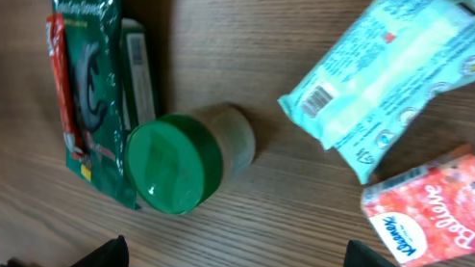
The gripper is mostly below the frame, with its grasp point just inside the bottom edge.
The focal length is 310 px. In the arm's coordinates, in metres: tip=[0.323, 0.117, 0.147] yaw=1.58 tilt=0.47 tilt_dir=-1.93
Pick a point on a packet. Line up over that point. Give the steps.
Packet: pixel (429, 40)
Spot straight below the gripper: (322, 144)
Error right in the picture ≈ 0.053 m
Error up in the picture ≈ 0.068 m
Picture right, in the arm's axes = (cos(yaw), sin(yaw)) = (cos(1.58), sin(1.58)) = (-0.009, 1.000)
Picture up, in the arm's axes = (-sin(yaw), cos(yaw)) = (-1.000, -0.009)
Move = error right * picture right + error up * picture up = 0.053 * (-0.009, 1.000) + 0.068 * (-1.000, -0.009) = (-0.068, 0.052) m
Target = tip + move = (0.323, 0.117) + (-0.068, 0.052) = (0.255, 0.169) m
Distance to move = sqrt((-0.068)^2 + 0.052^2) = 0.086 m
Lined up already (within 0.02 m)? 0.086 >= 0.02, so no
